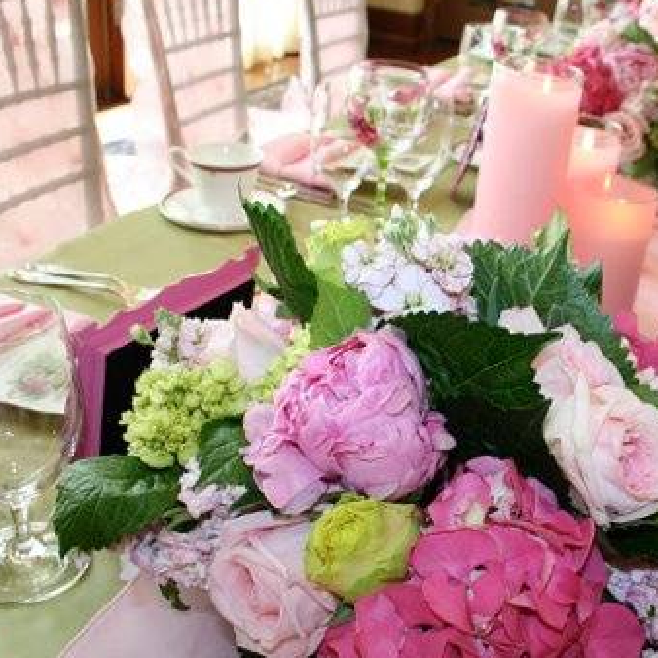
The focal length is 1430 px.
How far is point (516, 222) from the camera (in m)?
1.288
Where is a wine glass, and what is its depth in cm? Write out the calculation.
Position in the image: (20, 446)
Edges: (16, 602), (20, 294)
Span in the image = √((20 - 16)² + (602 - 294)²) = 308 px
Real span ≈ 20.4 cm
Distance from the camera = focal length × real span / span in the image = 1430 × 20.4 / 308 = 94.7 cm
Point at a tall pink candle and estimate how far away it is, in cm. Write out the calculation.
Position in the image: (524, 152)
Edges: (505, 242), (542, 73)
Span in the image = √((542 - 505)² + (242 - 73)²) = 173 px
Real span ≈ 15.5 cm
Distance from the camera = focal length × real span / span in the image = 1430 × 15.5 / 173 = 128.1 cm
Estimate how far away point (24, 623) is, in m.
0.929
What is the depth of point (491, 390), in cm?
84.1
